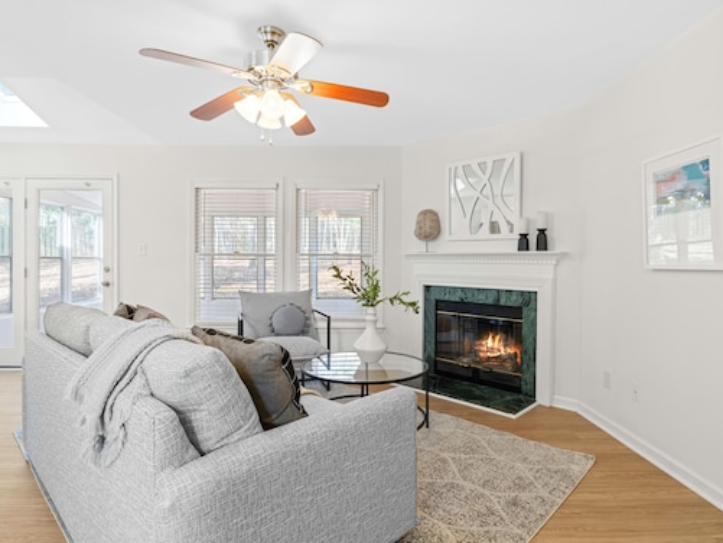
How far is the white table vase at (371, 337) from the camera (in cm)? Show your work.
Opposite edges: (365, 308), (380, 362)
True span ≈ 38.1 cm
Span in pixels = √((380 − 365)² + (362 − 308)²) = 56 px
Focal length ≈ 430 px
Depth = focal length × true span / span in pixels = 430 × 38.1 / 56 = 292.6 cm
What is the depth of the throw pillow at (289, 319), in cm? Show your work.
Opposite edges: (270, 319), (308, 319)
True span ≈ 34.0 cm
Span in pixels = 308 − 270 = 38 px
Depth = focal length × true span / span in pixels = 430 × 34.0 / 38 = 384.7 cm
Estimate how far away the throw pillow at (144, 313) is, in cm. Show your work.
Opposite edges: (116, 308), (169, 320)
True span ≈ 27.1 cm
Span in pixels = √((169 − 116)² + (320 − 308)²) = 54 px
Depth = focal length × true span / span in pixels = 430 × 27.1 / 54 = 215.8 cm
